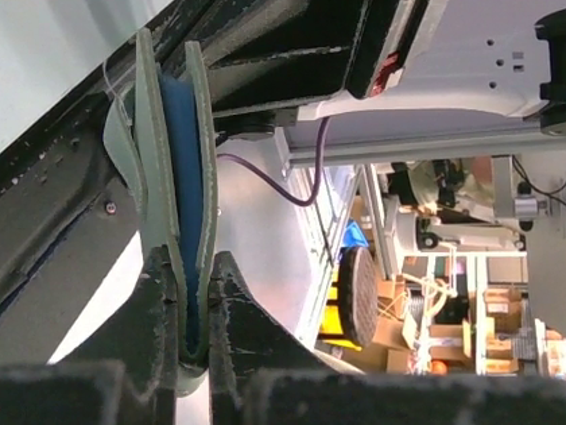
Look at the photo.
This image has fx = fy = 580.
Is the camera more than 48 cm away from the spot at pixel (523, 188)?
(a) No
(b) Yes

(b)

